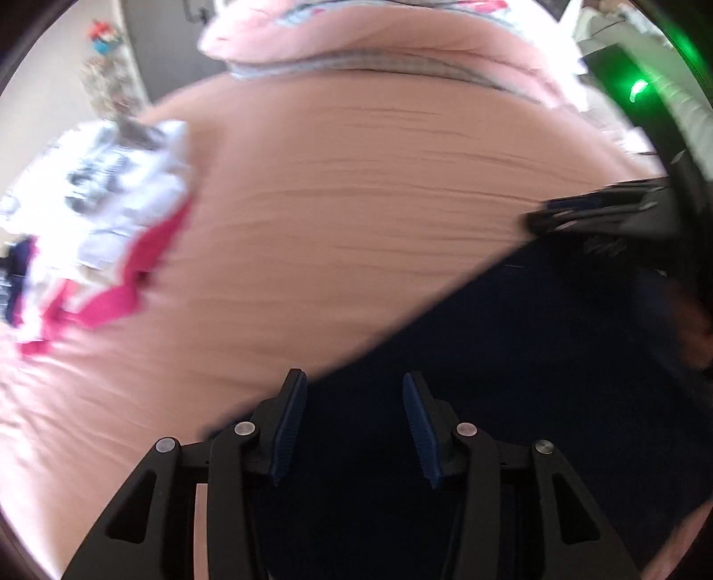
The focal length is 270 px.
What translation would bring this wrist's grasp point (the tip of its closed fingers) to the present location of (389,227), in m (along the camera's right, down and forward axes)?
(0.022, -0.080, 0.028)

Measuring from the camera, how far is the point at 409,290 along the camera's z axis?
5.30 inches

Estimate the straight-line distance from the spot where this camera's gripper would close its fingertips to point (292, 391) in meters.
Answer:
0.043

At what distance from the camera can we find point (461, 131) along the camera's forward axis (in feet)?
0.771

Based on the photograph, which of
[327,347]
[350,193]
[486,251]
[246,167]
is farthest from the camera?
[246,167]

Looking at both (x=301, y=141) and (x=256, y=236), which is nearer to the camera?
(x=256, y=236)

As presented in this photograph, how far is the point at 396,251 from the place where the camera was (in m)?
0.148

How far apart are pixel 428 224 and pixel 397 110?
0.212 metres

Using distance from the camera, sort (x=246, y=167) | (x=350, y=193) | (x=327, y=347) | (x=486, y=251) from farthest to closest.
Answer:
(x=246, y=167), (x=350, y=193), (x=486, y=251), (x=327, y=347)

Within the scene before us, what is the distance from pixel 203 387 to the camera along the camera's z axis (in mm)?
113

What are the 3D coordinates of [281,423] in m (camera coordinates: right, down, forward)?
(-0.022, 0.036, 0.077)

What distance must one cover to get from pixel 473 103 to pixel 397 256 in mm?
343

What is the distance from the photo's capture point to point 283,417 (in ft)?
0.262

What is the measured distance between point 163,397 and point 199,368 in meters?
0.027

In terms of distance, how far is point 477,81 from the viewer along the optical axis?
14.99 inches

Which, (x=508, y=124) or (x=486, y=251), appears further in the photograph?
(x=508, y=124)

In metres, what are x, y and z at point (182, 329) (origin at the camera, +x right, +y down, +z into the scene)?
(-0.092, 0.014, 0.130)

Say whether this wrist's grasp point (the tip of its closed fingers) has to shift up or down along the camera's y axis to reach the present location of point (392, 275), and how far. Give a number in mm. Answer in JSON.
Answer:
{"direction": "up", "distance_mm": 49}

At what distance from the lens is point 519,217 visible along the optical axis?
16.1 centimetres

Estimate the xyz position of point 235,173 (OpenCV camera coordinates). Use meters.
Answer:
(-0.103, -0.114, 0.209)

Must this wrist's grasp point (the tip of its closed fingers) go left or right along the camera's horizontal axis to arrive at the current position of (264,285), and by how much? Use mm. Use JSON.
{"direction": "left", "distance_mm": 47}

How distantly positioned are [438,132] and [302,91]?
0.861 ft

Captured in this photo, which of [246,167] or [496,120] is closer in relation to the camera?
[246,167]

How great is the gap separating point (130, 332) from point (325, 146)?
215 millimetres

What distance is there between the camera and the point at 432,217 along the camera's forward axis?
6.38 inches

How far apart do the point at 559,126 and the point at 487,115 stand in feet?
0.555

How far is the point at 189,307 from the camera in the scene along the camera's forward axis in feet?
0.449
